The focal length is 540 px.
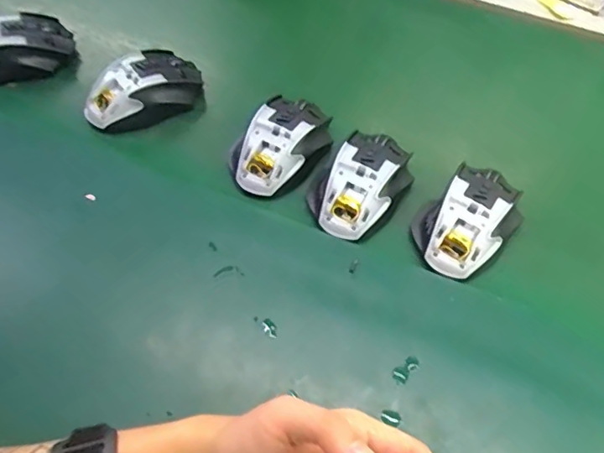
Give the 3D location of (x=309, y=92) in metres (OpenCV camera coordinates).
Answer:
(0.014, -0.231, 0.929)

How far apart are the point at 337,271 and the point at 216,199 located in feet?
0.411

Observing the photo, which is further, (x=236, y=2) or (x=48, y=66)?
(x=236, y=2)

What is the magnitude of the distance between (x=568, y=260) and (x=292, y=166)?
2.153 feet

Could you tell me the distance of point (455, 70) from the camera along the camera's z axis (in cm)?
83.9

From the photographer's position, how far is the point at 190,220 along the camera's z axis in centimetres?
46.1

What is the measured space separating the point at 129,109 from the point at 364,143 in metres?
0.224

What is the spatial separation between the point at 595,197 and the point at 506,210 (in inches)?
20.11

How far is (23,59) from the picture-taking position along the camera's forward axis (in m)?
0.575

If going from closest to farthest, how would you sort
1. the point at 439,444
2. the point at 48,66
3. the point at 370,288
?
the point at 439,444
the point at 370,288
the point at 48,66

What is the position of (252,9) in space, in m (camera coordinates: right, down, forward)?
(-0.070, -0.303, 0.752)

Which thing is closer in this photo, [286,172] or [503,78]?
[286,172]

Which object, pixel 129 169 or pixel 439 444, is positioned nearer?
pixel 439 444

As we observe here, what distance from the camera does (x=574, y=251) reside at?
0.914 m

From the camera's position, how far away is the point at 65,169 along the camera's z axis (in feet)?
1.594

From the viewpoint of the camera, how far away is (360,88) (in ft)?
3.073

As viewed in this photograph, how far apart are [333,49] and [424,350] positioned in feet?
2.007

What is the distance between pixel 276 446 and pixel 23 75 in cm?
50.9

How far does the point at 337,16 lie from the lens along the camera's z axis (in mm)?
821

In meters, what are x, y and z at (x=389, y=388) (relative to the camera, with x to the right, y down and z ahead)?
(0.062, 0.115, 0.380)

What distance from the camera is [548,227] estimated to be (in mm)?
890

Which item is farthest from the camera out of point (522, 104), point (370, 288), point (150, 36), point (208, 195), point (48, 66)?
point (522, 104)

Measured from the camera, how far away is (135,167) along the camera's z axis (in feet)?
1.621
